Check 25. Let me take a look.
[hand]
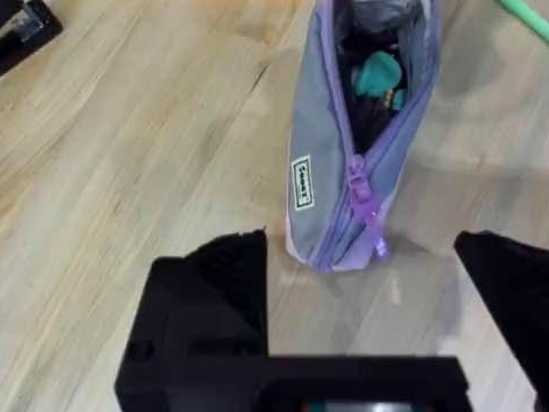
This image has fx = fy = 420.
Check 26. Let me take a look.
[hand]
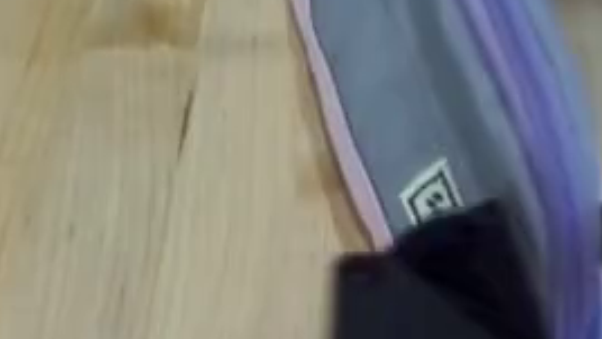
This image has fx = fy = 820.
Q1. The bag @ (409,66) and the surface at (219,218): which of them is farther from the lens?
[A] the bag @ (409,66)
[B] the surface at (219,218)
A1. [B] the surface at (219,218)

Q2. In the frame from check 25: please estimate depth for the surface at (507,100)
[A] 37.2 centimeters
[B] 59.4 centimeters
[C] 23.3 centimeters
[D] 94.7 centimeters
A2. [A] 37.2 centimeters

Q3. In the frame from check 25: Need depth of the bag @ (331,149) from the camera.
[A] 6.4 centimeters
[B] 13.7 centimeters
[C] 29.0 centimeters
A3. [C] 29.0 centimeters

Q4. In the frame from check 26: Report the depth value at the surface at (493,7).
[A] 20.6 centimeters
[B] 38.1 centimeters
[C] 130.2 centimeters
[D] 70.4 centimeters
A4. [A] 20.6 centimeters

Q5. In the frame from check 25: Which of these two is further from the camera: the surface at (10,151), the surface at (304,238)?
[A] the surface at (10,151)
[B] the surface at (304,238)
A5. [A] the surface at (10,151)

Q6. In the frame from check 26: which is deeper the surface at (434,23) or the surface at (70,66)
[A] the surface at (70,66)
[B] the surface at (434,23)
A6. [A] the surface at (70,66)

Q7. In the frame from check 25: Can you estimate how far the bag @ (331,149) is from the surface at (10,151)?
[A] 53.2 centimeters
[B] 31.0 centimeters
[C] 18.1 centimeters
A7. [B] 31.0 centimeters

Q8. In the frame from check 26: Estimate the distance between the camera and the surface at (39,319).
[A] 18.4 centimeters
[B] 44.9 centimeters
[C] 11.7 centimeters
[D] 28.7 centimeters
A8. [D] 28.7 centimeters

